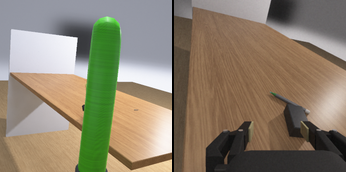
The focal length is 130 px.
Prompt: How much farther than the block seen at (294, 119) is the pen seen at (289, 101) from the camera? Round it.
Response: 7 cm.

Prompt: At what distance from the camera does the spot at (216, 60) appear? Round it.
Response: 38 cm.

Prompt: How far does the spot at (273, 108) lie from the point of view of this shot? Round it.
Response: 26 cm.

